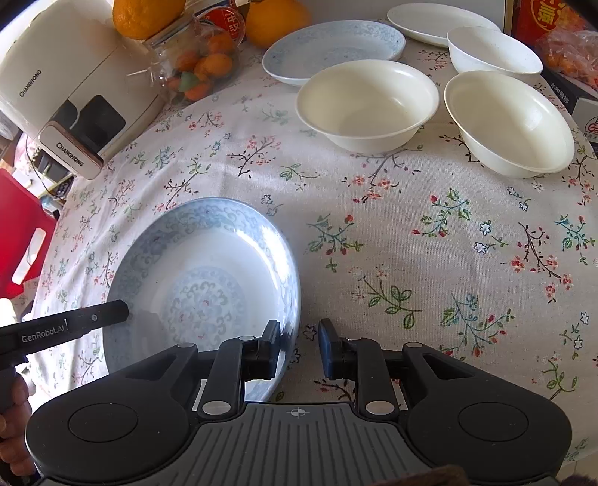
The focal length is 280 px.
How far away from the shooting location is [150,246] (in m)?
0.191

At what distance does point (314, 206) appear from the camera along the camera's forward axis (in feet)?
0.666

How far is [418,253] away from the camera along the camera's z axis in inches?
6.60

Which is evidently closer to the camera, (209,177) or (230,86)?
(209,177)

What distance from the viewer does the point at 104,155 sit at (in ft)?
1.097

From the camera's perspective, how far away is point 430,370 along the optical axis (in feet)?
0.227

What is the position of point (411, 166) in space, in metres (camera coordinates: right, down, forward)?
(0.086, -0.071, 0.194)

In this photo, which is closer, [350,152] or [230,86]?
[350,152]

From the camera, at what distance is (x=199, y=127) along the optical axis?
293mm

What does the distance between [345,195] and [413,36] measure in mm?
268

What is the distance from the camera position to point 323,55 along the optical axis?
0.947 ft

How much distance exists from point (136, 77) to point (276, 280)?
1.211 feet

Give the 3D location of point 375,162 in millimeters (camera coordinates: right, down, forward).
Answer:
(60, -76, 204)

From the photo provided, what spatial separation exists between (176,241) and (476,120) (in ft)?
0.878

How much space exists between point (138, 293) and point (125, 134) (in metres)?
0.291

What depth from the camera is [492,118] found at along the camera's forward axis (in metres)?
0.180

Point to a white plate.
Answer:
(437, 18)

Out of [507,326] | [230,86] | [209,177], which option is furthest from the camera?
[230,86]
